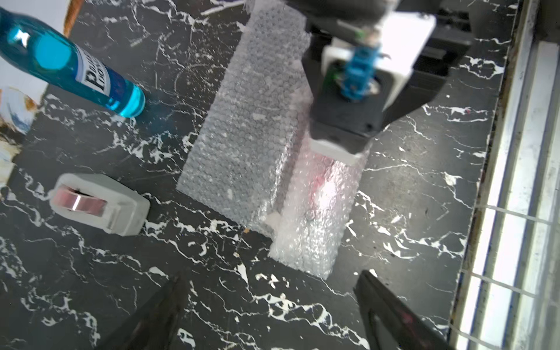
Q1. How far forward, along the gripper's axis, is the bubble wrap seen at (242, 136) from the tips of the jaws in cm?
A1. 21.7 cm.

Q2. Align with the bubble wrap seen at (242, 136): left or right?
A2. Left.

